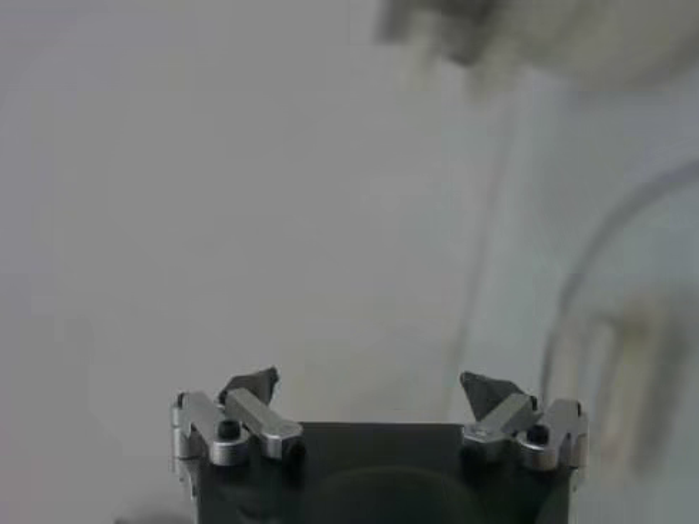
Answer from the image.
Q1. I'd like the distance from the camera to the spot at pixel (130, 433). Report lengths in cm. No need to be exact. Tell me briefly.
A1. That's 68 centimeters.

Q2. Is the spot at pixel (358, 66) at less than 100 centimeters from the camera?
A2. yes

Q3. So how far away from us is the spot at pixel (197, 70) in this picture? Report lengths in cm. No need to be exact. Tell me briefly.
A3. Roughly 64 centimeters.

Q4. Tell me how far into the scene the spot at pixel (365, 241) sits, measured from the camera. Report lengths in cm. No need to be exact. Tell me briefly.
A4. Depth: 67 centimeters.

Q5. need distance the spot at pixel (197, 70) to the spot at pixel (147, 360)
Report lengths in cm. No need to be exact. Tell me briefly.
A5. Straight line: 42 centimeters.

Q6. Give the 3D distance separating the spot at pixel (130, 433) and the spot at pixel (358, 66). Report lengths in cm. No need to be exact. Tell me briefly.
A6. Roughly 62 centimeters in a straight line.

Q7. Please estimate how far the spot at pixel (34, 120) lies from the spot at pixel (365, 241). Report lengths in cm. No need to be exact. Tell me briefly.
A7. Close to 48 centimeters.

